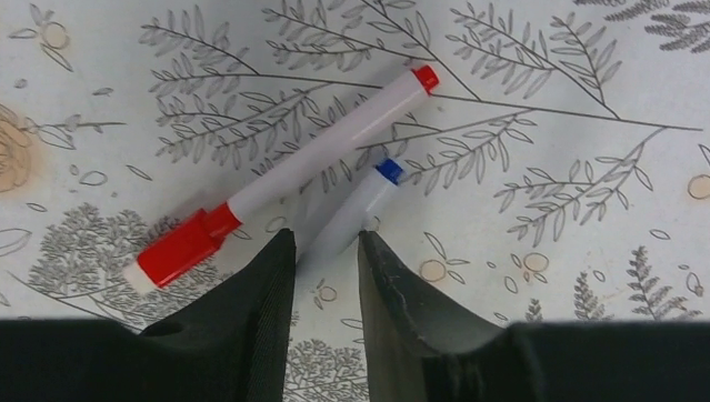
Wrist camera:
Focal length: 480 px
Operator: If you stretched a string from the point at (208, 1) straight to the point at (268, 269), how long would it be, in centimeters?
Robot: The direct distance between the point at (208, 1) and the point at (268, 269) works out to 8.0 cm.
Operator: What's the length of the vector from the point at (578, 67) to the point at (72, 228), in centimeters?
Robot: distance from the point at (578, 67) to the point at (72, 228) is roughly 16.6 cm
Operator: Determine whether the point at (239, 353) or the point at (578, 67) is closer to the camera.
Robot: Depth-wise, of the point at (239, 353) and the point at (578, 67), the nearer is the point at (239, 353).
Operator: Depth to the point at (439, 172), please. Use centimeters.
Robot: The point at (439, 172) sits 15.1 cm from the camera.
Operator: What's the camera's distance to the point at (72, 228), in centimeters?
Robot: The point at (72, 228) has a depth from the camera of 15.2 cm.
